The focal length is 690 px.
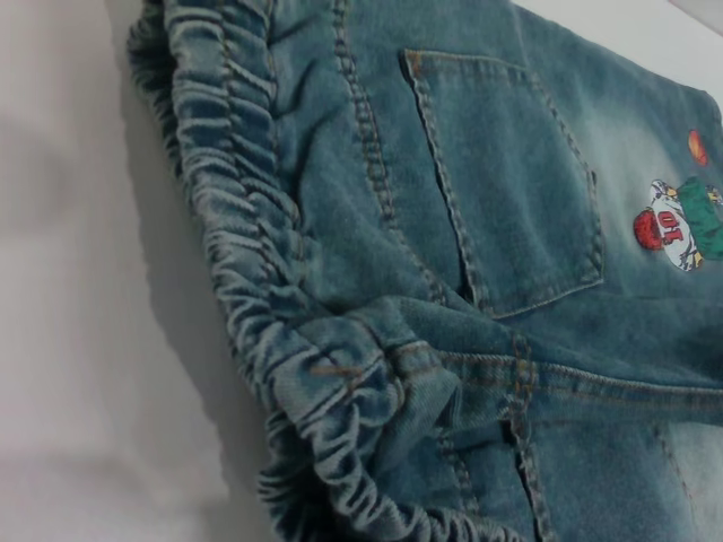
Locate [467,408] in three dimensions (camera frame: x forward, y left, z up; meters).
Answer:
(0.255, -0.042, -0.050)

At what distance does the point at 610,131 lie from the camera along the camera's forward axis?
46.7 cm

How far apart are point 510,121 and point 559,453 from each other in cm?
17.8

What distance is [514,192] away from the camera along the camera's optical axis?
0.366 m

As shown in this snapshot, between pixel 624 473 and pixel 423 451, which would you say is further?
pixel 624 473

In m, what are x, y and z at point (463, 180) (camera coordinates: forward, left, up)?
(0.337, -0.054, 0.046)

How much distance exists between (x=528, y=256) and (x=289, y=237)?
0.534 ft

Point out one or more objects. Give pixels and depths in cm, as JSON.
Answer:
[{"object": "ruffled waist", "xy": [237, 260], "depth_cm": 22.2}]

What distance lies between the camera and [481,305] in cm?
32.4

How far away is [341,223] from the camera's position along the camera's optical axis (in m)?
0.258

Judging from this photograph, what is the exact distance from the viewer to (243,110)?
24.6cm

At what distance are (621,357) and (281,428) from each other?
25.6 centimetres

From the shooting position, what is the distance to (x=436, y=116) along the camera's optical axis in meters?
0.334

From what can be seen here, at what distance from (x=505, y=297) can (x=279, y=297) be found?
5.77 inches

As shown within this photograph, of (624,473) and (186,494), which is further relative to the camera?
(624,473)

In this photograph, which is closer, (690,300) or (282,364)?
(282,364)

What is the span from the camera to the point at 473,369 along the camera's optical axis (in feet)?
0.836

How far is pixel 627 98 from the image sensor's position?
49.7 cm
